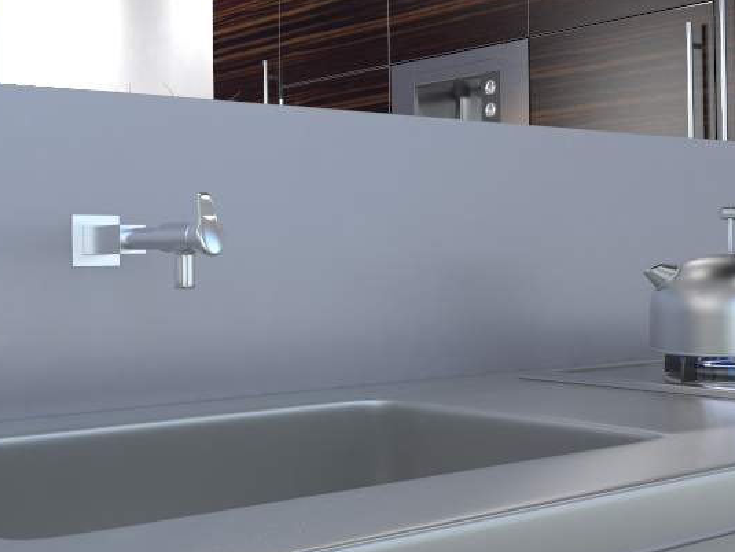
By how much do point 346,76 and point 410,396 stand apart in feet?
12.9

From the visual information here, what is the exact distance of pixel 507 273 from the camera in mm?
1925

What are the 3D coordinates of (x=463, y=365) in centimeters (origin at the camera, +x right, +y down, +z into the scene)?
(15, 14, 186)

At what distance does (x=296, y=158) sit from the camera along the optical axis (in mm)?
1661

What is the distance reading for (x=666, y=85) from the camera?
407 centimetres

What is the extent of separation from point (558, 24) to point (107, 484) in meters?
3.42

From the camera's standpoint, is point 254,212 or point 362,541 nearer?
point 362,541

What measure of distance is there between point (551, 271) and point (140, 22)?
539 centimetres

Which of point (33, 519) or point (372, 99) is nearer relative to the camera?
point (33, 519)

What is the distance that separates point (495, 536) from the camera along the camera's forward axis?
87 cm

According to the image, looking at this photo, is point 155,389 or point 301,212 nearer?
point 155,389

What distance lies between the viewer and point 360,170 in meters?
1.73

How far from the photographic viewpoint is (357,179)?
173cm

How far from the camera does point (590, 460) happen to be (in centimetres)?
109

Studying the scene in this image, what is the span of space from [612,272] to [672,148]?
0.91ft

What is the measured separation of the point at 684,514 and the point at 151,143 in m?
0.82

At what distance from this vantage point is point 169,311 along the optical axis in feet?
5.04

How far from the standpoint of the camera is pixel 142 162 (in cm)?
151

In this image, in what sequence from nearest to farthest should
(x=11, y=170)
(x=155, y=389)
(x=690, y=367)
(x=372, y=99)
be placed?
(x=11, y=170) → (x=155, y=389) → (x=690, y=367) → (x=372, y=99)

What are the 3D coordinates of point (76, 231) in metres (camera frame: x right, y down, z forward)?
(-0.35, -0.05, 1.45)

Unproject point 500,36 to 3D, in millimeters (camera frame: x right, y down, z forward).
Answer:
(510, -918, 4653)

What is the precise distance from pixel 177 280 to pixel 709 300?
2.38ft

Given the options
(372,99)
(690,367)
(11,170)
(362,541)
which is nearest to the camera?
(362,541)
